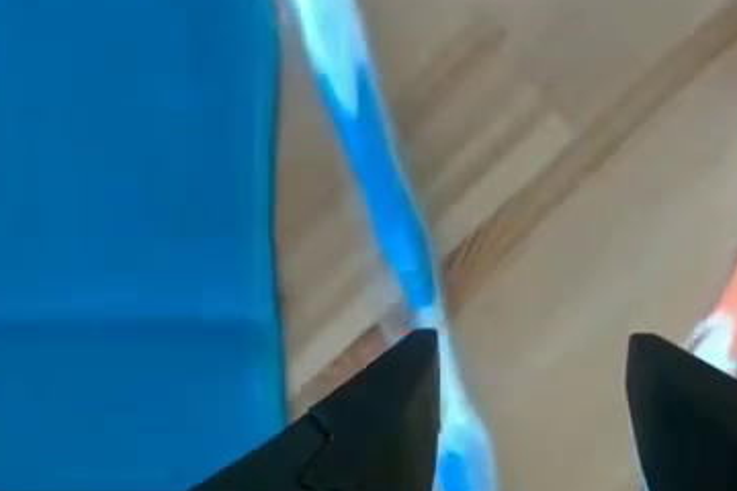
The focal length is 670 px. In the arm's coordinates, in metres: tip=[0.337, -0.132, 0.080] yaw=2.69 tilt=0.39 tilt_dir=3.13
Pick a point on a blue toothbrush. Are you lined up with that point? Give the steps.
Blue toothbrush: at (392, 224)
Where the gripper would land: (417, 279)
Error right in the picture ~ -0.007 m
Error up in the picture ~ 0.014 m
Picture right, in the arm's axes = (cos(yaw), sin(yaw)) = (cos(2.69), sin(2.69)) = (-0.900, 0.436)
Picture up, in the arm's axes = (-sin(yaw), cos(yaw)) = (-0.436, -0.900)
Move = error right * picture right + error up * picture up = -0.007 * (-0.900, 0.436) + 0.014 * (-0.436, -0.900) = (0.000, -0.016) m
New position = tip + move = (0.337, -0.132) + (0.000, -0.016) = (0.337, -0.148) m
Length of the move = sqrt(0.000**2 + (-0.016)**2) = 0.016 m
Lined up (within 0.02 m)? 0.016 < 0.02, so yes
